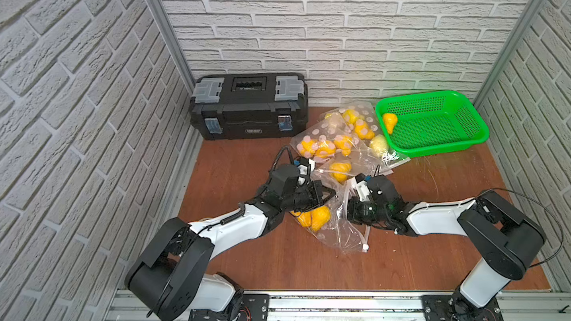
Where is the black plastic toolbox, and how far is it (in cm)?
(250, 105), 98.4 cm
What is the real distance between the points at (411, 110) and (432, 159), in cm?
22.6
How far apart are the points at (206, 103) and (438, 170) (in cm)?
85.0
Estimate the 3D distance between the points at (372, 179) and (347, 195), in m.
0.099
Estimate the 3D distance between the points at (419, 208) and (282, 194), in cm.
31.6
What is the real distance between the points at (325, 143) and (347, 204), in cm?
24.7
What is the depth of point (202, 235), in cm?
47.5
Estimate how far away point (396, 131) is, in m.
1.144
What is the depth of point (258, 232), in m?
0.620
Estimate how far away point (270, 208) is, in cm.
66.6
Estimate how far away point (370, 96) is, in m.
1.232
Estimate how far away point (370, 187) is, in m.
0.744
